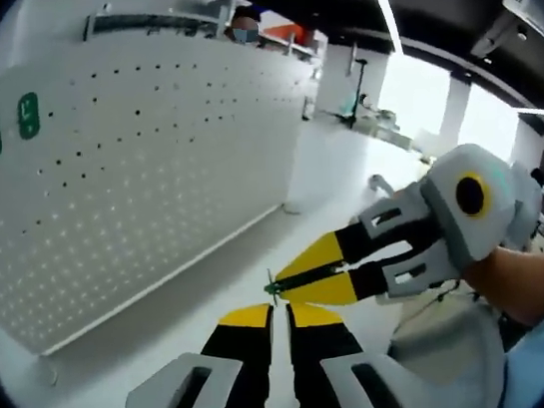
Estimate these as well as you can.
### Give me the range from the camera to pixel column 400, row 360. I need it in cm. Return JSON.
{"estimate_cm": 22.5}

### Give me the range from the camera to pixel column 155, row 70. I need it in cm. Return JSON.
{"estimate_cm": 17.5}

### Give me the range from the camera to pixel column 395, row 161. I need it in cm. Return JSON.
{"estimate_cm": 115.7}

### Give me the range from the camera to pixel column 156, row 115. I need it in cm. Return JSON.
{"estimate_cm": 20.7}

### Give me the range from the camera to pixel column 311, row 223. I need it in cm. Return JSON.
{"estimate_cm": 52.7}

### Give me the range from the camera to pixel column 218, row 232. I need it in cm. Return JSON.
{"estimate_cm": 40.6}

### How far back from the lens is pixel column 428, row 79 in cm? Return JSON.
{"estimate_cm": 327.6}

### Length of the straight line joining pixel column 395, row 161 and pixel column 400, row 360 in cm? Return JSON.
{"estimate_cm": 121.4}

